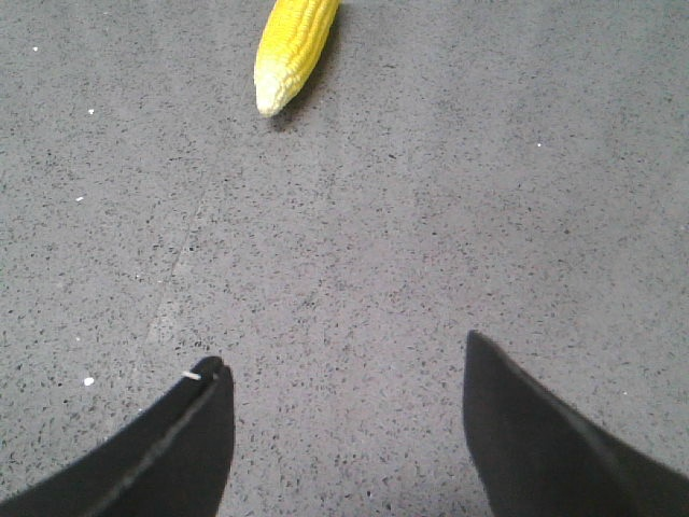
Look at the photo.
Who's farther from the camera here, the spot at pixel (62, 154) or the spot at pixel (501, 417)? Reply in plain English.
The spot at pixel (62, 154) is the farther one.
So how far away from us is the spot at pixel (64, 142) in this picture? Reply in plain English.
Approximately 38.1 centimetres.
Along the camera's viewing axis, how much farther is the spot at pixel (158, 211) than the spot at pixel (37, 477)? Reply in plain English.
by 9.8 centimetres
